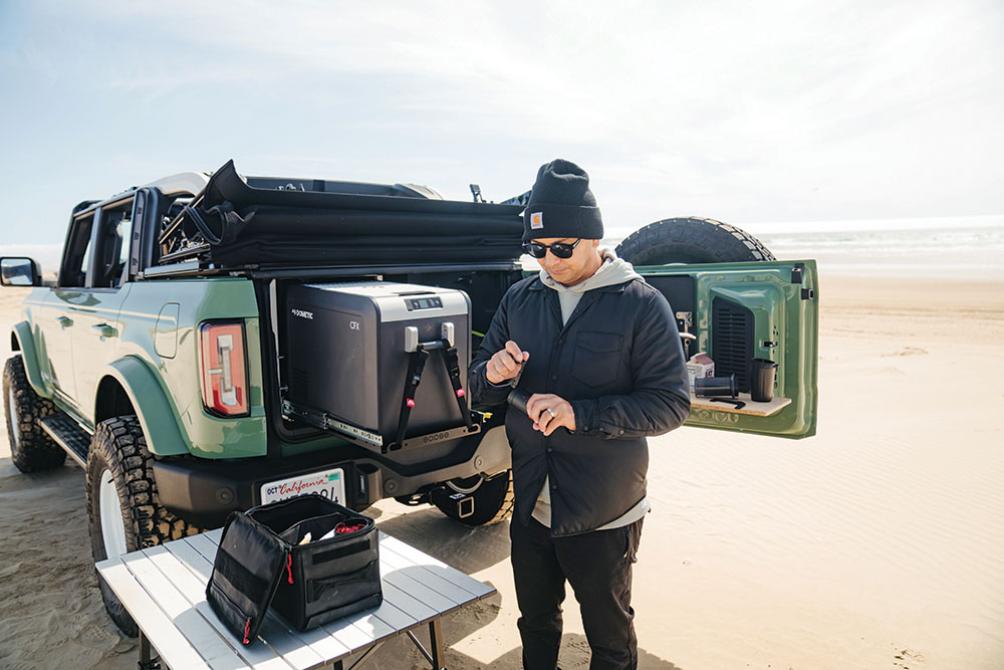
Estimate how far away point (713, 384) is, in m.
3.484
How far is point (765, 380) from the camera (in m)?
3.420
